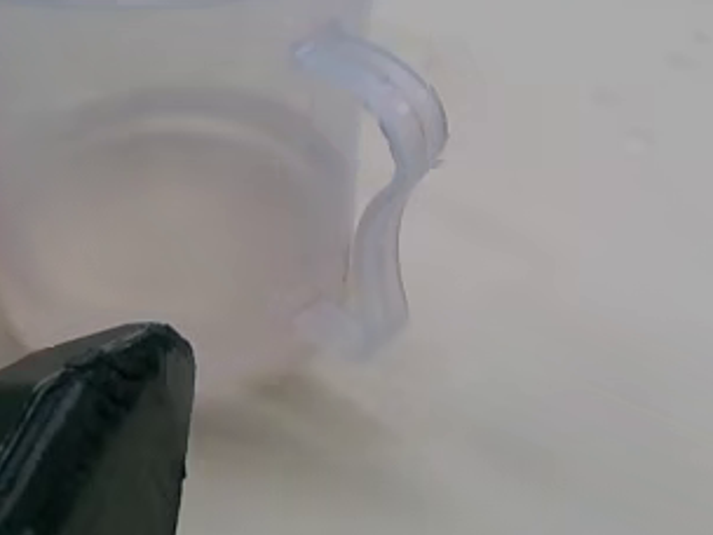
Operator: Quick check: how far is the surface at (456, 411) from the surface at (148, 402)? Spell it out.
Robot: One hundred nineteen millimetres.
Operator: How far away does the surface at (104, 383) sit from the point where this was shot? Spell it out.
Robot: Seventy-seven millimetres.
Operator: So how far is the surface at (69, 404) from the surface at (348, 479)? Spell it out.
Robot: One hundred twenty-two millimetres.
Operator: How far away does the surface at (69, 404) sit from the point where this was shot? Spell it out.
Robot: Seventy-one millimetres.
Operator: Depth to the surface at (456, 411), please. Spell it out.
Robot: One hundred ninety-seven millimetres.
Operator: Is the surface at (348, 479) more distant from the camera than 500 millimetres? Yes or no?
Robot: No.
